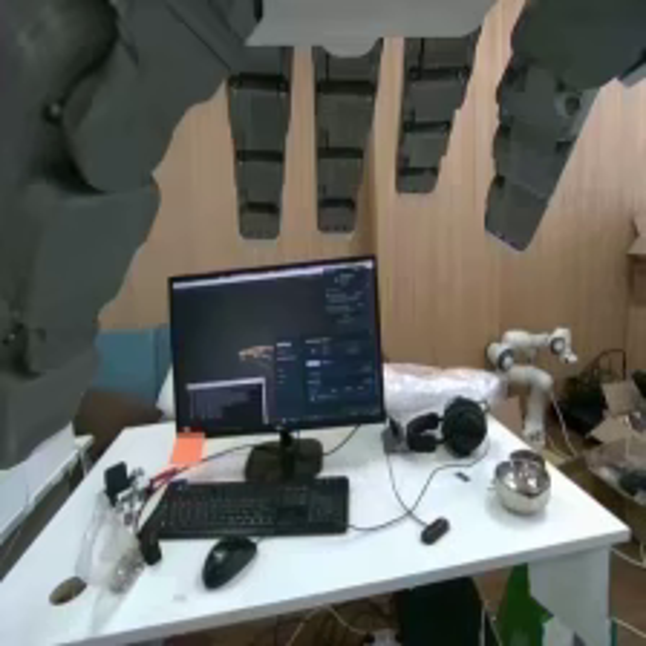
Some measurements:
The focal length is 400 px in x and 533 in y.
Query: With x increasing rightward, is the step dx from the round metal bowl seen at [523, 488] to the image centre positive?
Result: No
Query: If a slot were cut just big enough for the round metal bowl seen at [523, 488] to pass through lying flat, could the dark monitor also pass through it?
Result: No
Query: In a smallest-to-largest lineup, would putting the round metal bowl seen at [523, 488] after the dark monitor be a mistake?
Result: Yes
